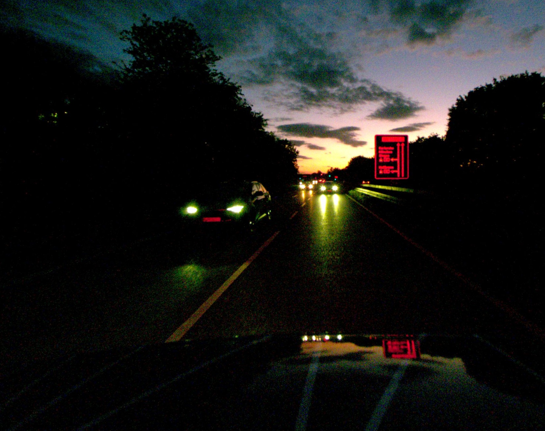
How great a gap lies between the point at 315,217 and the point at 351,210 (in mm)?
2939

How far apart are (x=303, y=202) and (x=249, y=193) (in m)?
12.7

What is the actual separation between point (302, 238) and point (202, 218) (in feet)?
9.33

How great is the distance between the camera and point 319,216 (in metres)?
13.5

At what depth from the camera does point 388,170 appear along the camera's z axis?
20.8m

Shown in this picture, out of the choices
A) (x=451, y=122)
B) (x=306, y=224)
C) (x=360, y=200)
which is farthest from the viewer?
(x=451, y=122)

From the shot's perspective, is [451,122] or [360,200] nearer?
[360,200]

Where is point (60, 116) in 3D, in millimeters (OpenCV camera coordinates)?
(-21778, -10487, 34671)

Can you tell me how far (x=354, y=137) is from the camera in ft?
69.0

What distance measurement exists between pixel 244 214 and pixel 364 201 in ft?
36.6

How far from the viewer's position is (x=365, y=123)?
2041 cm

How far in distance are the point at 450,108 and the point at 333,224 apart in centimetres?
3085

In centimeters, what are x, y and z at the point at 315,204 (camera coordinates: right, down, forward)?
(294, -68, 1984)

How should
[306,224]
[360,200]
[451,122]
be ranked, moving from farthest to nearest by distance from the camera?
[451,122], [360,200], [306,224]

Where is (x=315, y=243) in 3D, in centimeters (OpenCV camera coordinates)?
(117, 76, 796)

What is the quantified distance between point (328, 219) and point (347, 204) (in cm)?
678

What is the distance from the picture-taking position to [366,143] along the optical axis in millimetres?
20881

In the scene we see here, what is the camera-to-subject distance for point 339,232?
30.8ft

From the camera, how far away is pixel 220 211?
8.74 meters

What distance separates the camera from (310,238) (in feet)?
28.8

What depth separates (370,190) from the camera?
22.1 m
